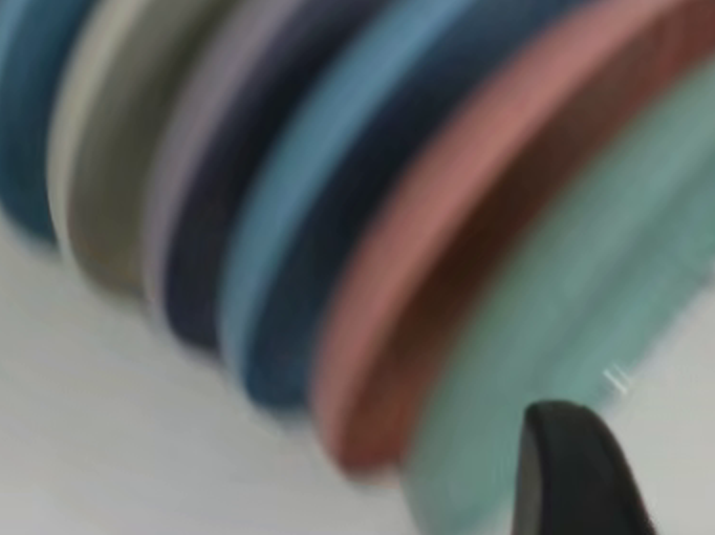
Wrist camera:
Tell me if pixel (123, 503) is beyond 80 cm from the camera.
no
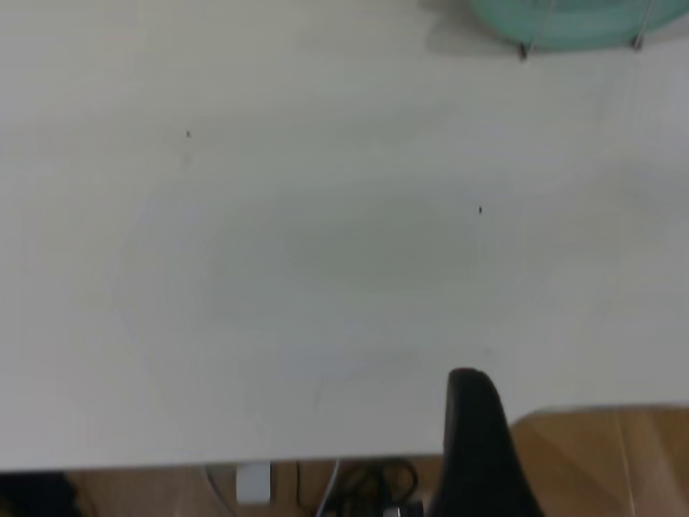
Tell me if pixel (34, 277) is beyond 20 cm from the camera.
yes
